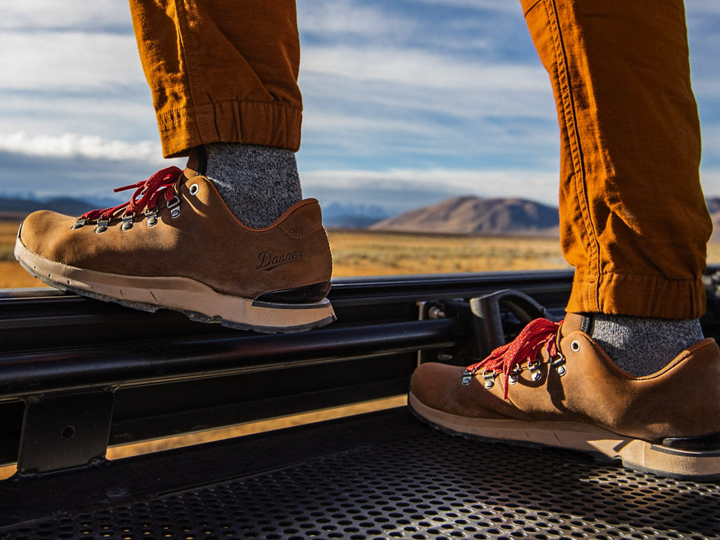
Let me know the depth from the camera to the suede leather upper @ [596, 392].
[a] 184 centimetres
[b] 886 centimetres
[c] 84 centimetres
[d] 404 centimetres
c
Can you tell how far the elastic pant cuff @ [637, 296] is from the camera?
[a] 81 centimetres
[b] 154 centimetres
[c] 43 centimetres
a
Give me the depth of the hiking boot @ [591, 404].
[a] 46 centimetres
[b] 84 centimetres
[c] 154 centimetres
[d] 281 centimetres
b
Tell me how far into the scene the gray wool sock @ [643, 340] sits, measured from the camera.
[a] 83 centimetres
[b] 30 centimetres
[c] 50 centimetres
a
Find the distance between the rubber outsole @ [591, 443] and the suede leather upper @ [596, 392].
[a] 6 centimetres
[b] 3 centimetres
a
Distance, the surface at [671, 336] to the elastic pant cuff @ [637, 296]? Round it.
5 centimetres
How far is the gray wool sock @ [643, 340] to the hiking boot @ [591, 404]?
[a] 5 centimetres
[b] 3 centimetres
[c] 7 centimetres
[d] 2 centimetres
c
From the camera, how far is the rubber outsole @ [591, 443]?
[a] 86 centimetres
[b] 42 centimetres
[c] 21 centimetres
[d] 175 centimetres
a
